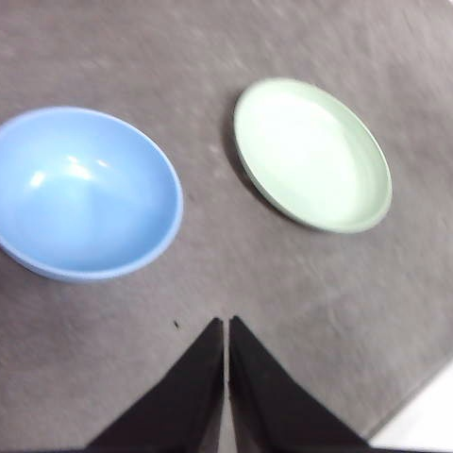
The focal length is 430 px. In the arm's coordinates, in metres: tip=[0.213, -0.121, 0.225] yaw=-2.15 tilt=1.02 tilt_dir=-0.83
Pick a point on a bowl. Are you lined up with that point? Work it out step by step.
Bowl: pixel (76, 192)
Where the gripper would land if lowered vertically: (112, 441)
Gap right in the image ≈ -0.057 m
Gap up in the image ≈ 0.172 m
Image right, in the arm's axes = (cos(yaw), sin(yaw)) = (cos(-2.15), sin(-2.15)) = (-0.547, -0.837)
Image up, in the arm's axes = (-sin(yaw), cos(yaw)) = (0.837, -0.547)
Move = gap right * image right + gap up * image up = -0.057 * (-0.547, -0.837) + 0.172 * (0.837, -0.547) = (0.175, -0.046) m
New position = tip + move = (0.213, -0.121) + (0.175, -0.046) = (0.388, -0.167) m
Length of the move = sqrt(0.175^2 + (-0.046)^2) = 0.181 m
Lined up (within 0.02 m)? 0.181 >= 0.02, so no
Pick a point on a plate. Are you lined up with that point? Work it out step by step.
Plate: pixel (313, 154)
Where the gripper would land if lowered vertically: (112, 441)
Gap right in the image ≈ 0.184 m
Gap up in the image ≈ 0.308 m
Image right, in the arm's axes = (cos(yaw), sin(yaw)) = (cos(-2.15), sin(-2.15)) = (-0.547, -0.837)
Image up, in the arm's axes = (-sin(yaw), cos(yaw)) = (0.837, -0.547)
Move = gap right * image right + gap up * image up = 0.184 * (-0.547, -0.837) + 0.308 * (0.837, -0.547) = (0.157, -0.322) m
New position = tip + move = (0.213, -0.121) + (0.157, -0.322) = (0.370, -0.443) m
Length of the move = sqrt(0.157^2 + (-0.322)^2) = 0.358 m
Lined up (within 0.02 m)? 0.358 >= 0.02, so no
